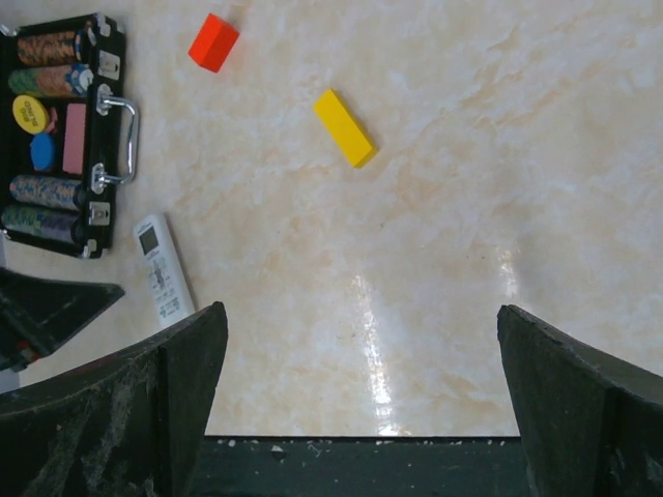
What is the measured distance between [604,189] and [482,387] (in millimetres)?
177

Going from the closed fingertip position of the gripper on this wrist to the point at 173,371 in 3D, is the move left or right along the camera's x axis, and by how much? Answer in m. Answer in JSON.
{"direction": "left", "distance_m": 0.048}

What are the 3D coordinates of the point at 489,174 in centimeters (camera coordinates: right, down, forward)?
(12.5, -5.9, 34.4)

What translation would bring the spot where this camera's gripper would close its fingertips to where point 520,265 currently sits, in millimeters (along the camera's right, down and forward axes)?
(135, -8, 184)

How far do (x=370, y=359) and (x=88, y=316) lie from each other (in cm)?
25.5

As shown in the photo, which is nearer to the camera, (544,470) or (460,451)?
(544,470)

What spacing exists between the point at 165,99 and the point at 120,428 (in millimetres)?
533

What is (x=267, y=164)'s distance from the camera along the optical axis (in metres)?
0.47

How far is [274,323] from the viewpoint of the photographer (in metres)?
0.47

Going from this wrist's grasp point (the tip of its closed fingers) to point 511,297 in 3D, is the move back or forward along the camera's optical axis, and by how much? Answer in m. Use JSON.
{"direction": "forward", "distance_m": 0.188}

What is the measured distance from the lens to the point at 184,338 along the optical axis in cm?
11.7

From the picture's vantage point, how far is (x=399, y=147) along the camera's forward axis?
387 mm

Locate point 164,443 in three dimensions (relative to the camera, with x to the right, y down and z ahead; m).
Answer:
(-0.038, 0.045, 0.107)

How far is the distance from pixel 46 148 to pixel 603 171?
2.247ft

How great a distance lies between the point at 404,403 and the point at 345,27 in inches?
13.60

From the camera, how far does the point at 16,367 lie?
1.316 ft

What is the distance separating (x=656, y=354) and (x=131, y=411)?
0.33 metres

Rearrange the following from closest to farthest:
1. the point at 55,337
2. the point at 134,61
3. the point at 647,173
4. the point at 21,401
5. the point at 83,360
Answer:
the point at 21,401
the point at 647,173
the point at 55,337
the point at 134,61
the point at 83,360

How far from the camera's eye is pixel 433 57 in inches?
14.51

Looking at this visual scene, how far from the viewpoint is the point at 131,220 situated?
591 millimetres

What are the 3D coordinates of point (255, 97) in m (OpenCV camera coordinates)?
(-0.078, -0.157, 0.476)

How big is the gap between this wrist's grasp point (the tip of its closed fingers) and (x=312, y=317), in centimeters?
29.6

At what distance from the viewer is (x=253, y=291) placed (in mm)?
481

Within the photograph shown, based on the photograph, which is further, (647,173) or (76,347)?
(76,347)

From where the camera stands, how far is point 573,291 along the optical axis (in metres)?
0.31

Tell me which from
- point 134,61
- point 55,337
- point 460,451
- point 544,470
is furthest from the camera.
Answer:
point 134,61

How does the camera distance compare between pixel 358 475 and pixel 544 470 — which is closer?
pixel 544 470
